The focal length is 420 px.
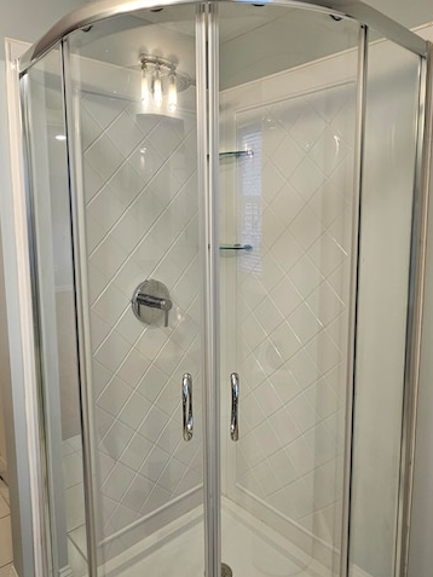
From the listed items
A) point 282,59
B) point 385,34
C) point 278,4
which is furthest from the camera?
point 282,59

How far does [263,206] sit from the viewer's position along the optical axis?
75.5 inches

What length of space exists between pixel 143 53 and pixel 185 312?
3.03 ft

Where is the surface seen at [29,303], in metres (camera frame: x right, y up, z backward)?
(-0.72, -0.05, -1.60)

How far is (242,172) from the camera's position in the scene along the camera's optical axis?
6.07ft

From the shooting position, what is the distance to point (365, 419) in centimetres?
162

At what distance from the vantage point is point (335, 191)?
165 cm

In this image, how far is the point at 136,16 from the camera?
109cm

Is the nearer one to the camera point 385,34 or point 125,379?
point 385,34

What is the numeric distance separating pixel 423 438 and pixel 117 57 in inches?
67.6

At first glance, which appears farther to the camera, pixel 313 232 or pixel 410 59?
pixel 313 232

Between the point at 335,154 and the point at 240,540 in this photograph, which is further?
the point at 240,540

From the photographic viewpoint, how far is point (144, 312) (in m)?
1.86

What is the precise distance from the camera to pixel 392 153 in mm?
1453

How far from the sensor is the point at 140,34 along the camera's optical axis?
1249mm

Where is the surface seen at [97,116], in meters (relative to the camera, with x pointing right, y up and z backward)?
(-0.45, 0.65, -1.55)

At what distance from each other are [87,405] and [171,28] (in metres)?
1.28

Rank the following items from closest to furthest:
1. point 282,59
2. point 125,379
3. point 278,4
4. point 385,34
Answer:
point 278,4 → point 385,34 → point 282,59 → point 125,379

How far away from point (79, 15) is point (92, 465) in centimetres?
148

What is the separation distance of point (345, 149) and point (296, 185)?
30cm

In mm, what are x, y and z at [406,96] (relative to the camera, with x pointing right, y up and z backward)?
(637, 650, -1397)

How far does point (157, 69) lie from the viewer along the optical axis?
1.45m

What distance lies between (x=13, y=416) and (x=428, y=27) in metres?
2.02
